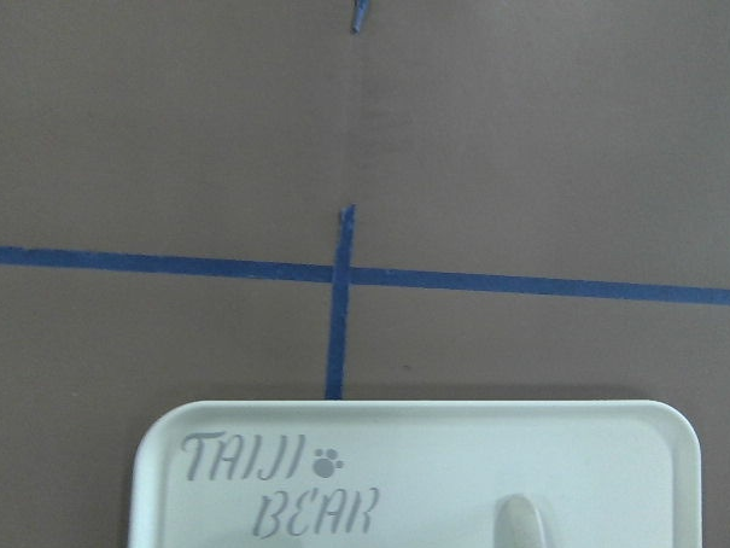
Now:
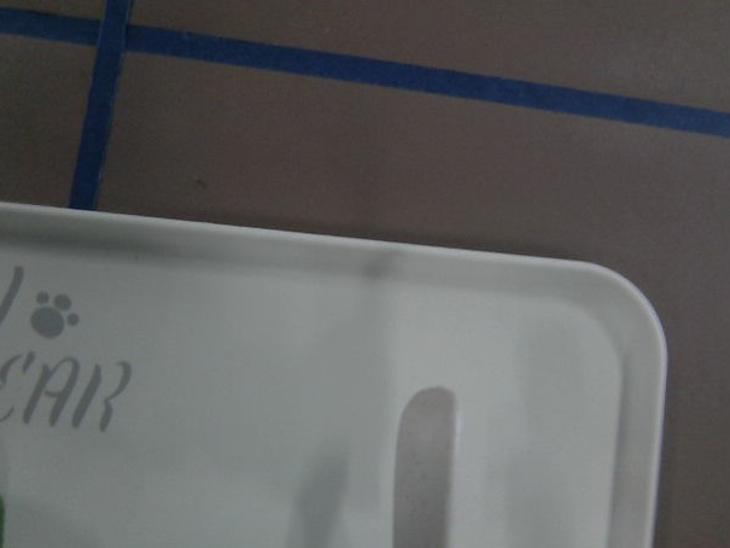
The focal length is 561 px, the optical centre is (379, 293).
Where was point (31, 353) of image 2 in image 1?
[315, 488]
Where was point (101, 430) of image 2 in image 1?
[364, 532]
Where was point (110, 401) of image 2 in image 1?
[368, 513]
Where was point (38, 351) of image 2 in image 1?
[319, 487]
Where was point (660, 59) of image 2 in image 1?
[680, 259]
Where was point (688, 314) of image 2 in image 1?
[706, 420]
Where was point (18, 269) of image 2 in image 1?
[301, 436]
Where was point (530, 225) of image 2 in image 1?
[609, 374]
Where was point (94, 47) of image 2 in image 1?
[330, 284]
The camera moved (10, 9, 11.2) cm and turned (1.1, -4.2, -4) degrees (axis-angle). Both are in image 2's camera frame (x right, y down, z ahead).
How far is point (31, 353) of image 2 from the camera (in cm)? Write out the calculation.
Same point in image 1: (315, 488)
Lens distortion: small
With the camera's turn undone = (315, 488) rotated by (-1.1, 4.2, 4) degrees = (342, 495)
Disparity in x = 342 - 31 = 311 px
Pixels from centre = 342 - 379 = -37 px
Depth = (focal length · move right - pixels from centre · move ahead) / disparity = (561 · 10 - (-37) · 11.2) / 311 = (5610 - (-414.4)) / 311 = 6024.4 / 311 = 19.4 cm
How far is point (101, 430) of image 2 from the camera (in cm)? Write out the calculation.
Same point in image 1: (364, 532)
Lens distortion: small
With the camera's turn undone = (364, 532) rotated by (-1.1, 4.2, 4) degrees = (388, 545)
Disparity in x = 388 - 101 = 287 px
Pixels from centre = 388 - 379 = 9 px
Depth = (focal length · move right - pixels from centre · move ahead) / disparity = (561 · 10 - 9 · 11.2) / 287 = (5610 - 100.8) / 287 = 5509.2 / 287 = 19.2 cm
